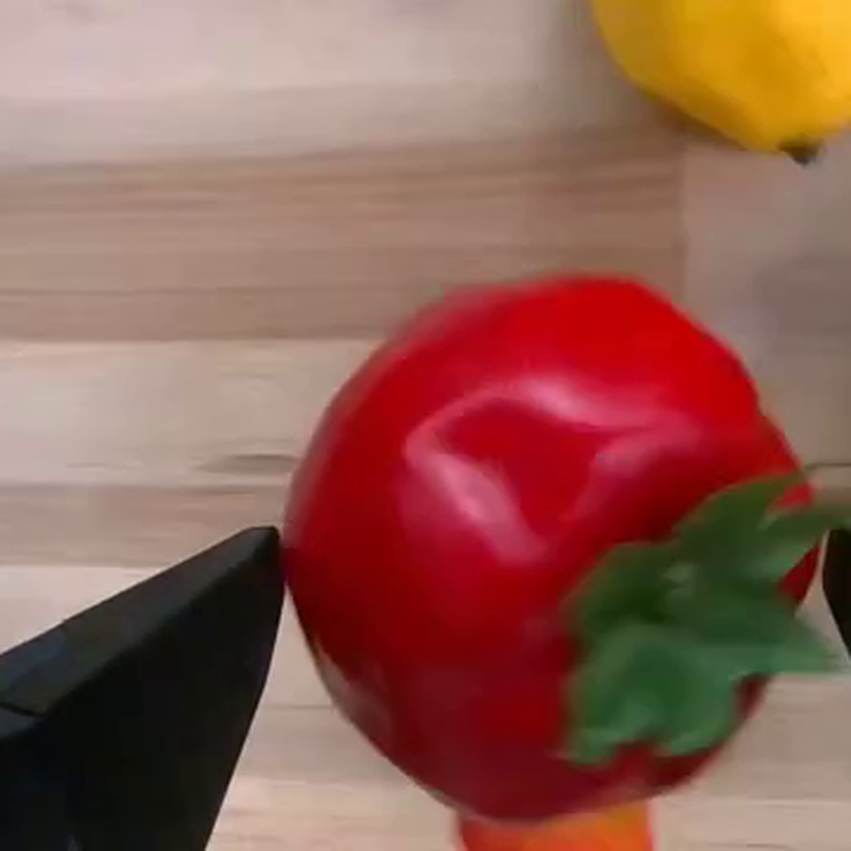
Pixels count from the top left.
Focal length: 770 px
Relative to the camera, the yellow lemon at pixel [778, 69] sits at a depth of 9.6 cm.
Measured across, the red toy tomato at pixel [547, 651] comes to 6.9 cm.
